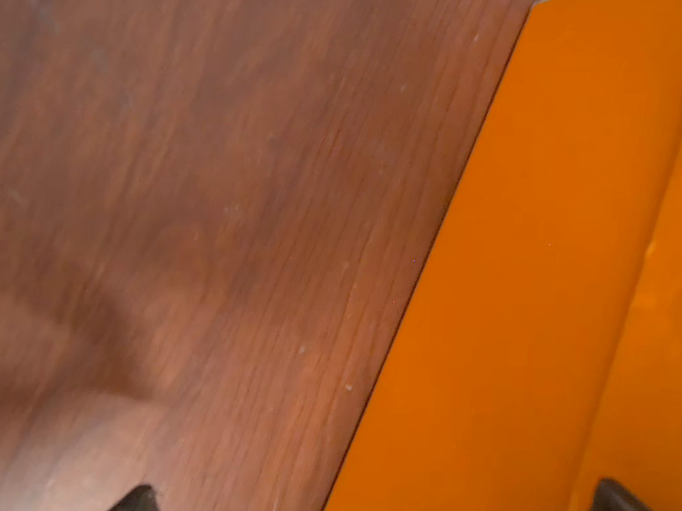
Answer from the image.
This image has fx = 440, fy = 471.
> Relative to where the hand is now, is the orange shoebox near (630, 321) left or right?
right
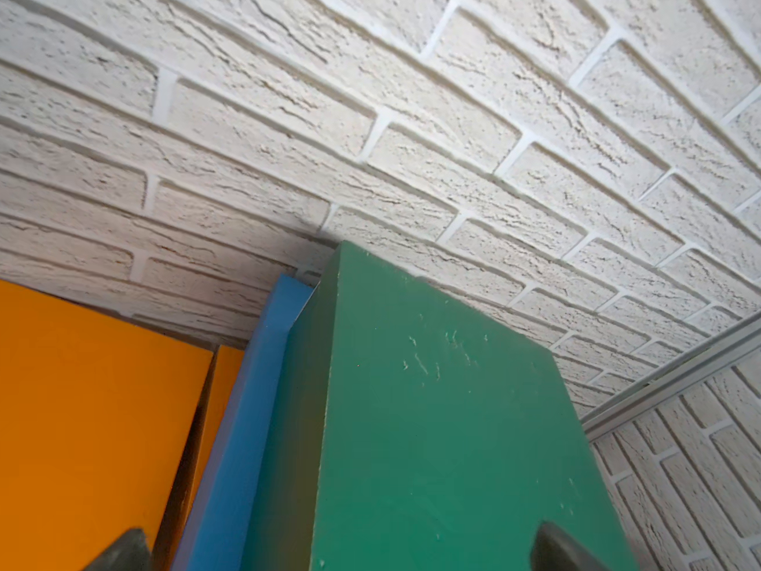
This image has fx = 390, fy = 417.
> Relative to where the hand is now, is the orange box near (3, 454) left or right?
left
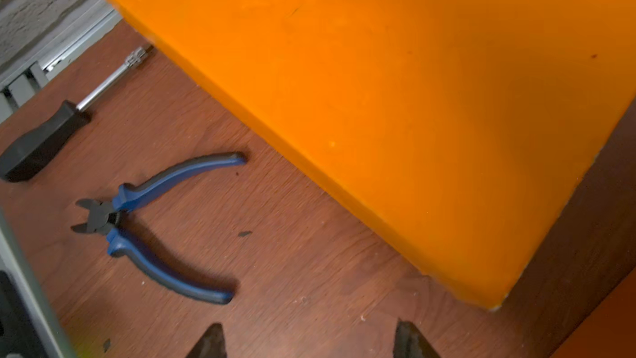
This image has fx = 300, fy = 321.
> Relative to where the hand is now, is the orange box near (434, 46) left or right?
right
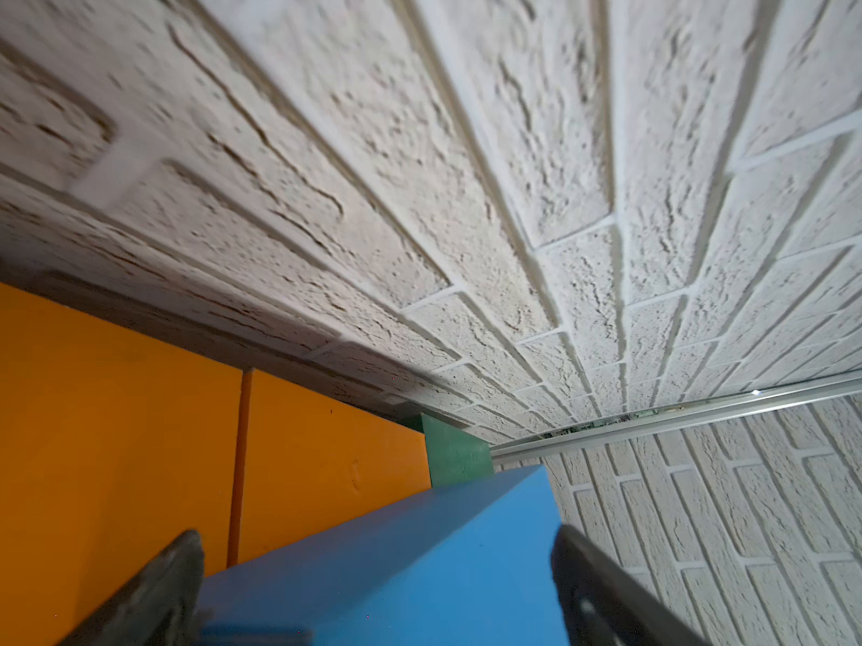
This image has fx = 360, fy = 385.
> Relative to where the hand is now, is the orange box near (329, 463) left or right?
left
